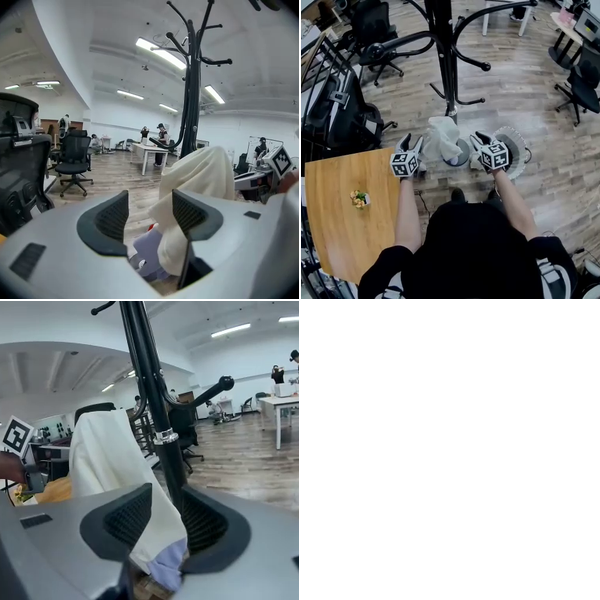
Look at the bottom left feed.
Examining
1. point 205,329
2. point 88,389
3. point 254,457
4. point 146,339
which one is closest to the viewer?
point 146,339

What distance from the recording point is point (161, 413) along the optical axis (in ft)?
0.708

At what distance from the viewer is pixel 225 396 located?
3.818m

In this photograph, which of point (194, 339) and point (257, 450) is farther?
point (194, 339)

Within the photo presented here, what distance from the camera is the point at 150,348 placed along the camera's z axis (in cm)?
17.4

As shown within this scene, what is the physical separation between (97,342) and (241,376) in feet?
15.496

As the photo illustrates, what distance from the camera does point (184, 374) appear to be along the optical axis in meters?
4.361

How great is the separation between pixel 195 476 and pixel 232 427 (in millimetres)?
2385

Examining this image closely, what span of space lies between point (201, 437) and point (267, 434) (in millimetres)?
1592

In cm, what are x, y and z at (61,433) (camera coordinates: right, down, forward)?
(-555.9, -88.2, 675.3)

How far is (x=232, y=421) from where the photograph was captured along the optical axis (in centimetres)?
335.5

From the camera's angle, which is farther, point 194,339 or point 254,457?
point 194,339

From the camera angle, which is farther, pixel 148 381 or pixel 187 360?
pixel 187 360

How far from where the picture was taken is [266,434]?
1774 mm

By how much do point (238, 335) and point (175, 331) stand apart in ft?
7.837

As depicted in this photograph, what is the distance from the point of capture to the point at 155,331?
7.077ft

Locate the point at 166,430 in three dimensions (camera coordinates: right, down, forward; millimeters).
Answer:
(31, -39, 223)

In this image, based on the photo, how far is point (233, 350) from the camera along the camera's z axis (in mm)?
2735

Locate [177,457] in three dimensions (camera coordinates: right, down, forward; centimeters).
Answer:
(5.8, 1.5, 24.3)

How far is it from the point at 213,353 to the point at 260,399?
10.183 feet

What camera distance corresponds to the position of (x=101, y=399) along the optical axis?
16.906ft

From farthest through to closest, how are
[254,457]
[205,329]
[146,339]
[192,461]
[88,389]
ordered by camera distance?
[88,389] → [205,329] → [192,461] → [254,457] → [146,339]

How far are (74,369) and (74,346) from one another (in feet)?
12.471
